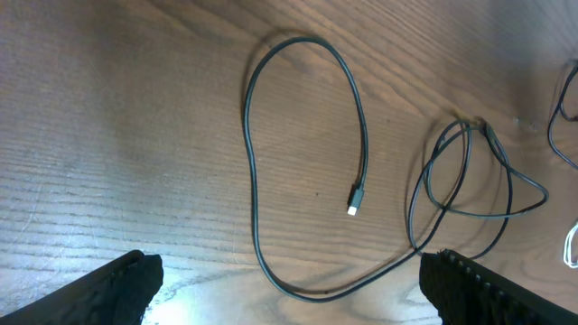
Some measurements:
Pixel (277, 293) appears at a camera distance of 0.280 m.
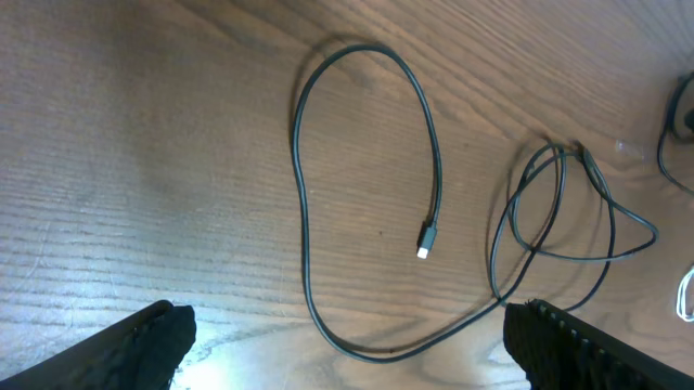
Pixel (329, 321) appears at a camera distance of 0.274 m.
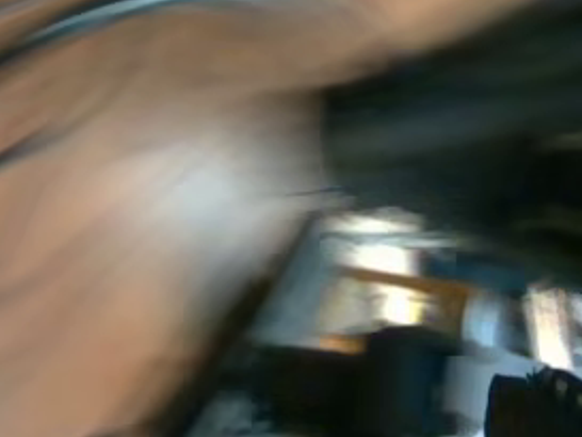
Pixel (574, 239) appears at a camera distance of 0.154 m.
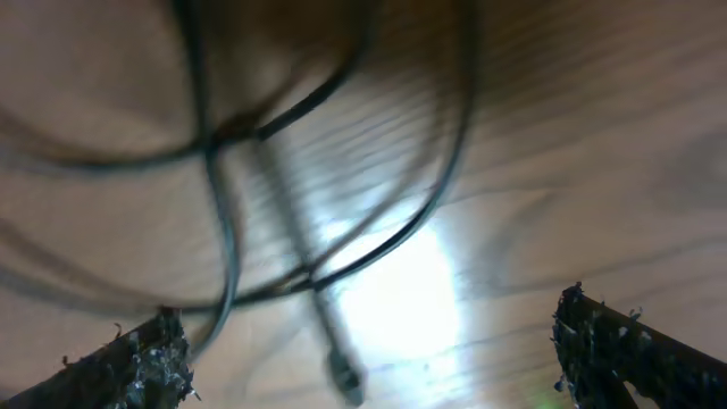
Pixel (80, 298) appears at a camera distance of 0.165 m.
